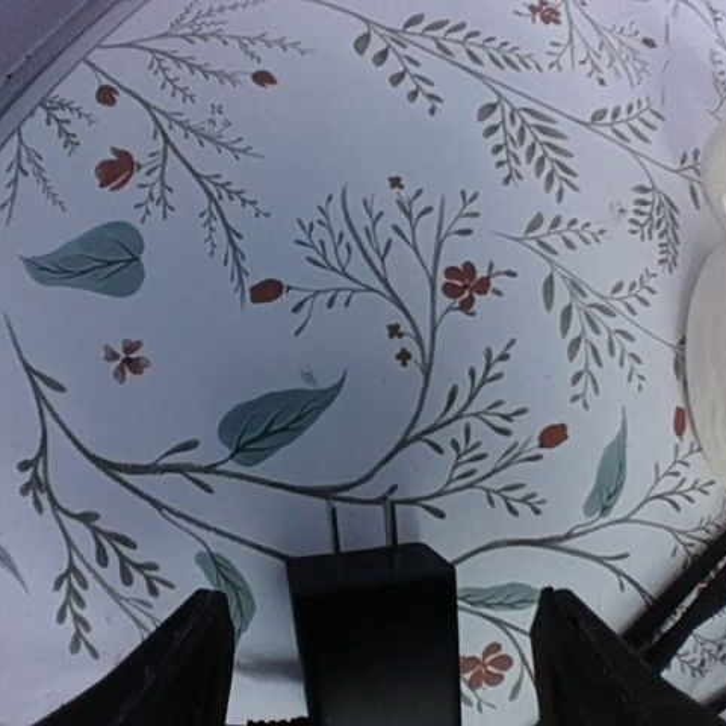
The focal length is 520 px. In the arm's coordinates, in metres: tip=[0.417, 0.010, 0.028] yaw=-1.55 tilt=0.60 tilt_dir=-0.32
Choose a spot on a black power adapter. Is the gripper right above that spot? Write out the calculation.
Black power adapter: at (374, 611)
Where the gripper would land: (380, 612)
Error right in the image ~ -0.001 m
Error up in the image ~ 0.000 m
Image right, in the arm's axes = (cos(yaw), sin(yaw)) = (cos(-1.55), sin(-1.55)) = (0.021, -1.000)
Image up, in the arm's axes = (-sin(yaw), cos(yaw)) = (1.000, 0.021)
Move = error right * image right + error up * image up = -0.001 * (0.021, -1.000) + 0.000 * (1.000, 0.021) = (0.000, 0.001) m
Goal = tip + move = (0.417, 0.010) + (0.000, 0.001) = (0.417, 0.011) m
Distance to move = sqrt(0.000**2 + 0.001**2) = 0.001 m
Lined up (within 0.02 m)? 0.001 < 0.02, so yes
